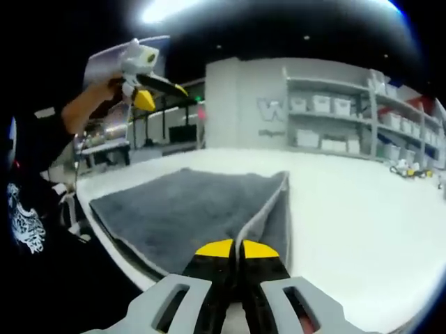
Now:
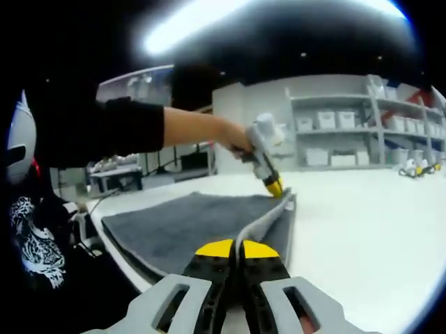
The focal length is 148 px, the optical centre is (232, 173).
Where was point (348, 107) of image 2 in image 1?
[344, 95]
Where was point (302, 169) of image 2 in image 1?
[292, 149]
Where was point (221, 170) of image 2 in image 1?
[210, 144]
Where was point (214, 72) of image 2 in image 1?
[210, 45]
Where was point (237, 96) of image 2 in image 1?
[231, 71]
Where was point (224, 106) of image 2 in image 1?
[217, 80]
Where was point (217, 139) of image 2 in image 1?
moved
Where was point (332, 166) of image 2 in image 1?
[322, 150]
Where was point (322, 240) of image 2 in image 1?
[316, 229]
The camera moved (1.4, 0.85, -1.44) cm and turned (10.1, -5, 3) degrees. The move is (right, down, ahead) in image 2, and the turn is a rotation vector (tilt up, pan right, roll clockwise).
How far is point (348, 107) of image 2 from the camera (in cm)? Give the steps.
Same point in image 1: (344, 95)
Lens distortion: too large to triangulate
Depth ≈ 194.7 cm
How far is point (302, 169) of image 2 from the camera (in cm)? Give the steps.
Same point in image 1: (292, 149)
Lens distortion: too large to triangulate
Depth ≈ 210.7 cm
